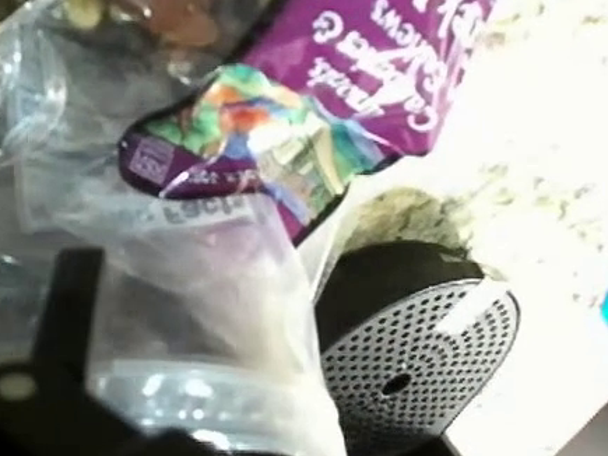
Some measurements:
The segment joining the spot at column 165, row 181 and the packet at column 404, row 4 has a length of 62 millimetres.
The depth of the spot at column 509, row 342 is 447 millimetres.
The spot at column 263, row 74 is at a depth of 206 millimetres.
